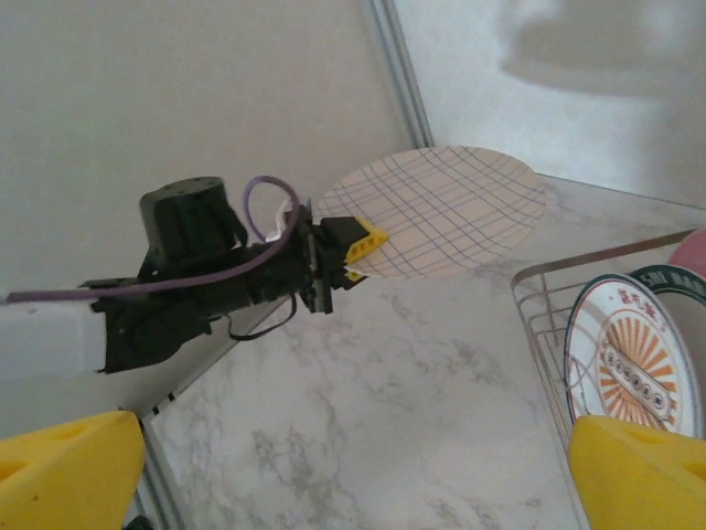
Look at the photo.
Approach-axis distance from fingertips to the checked plate at (441, 210), please. No need to be exact.
Answer: 0.38 metres.
Should the TCP slide left or right to align with the checked plate at (441, 210)?
Answer: Right.
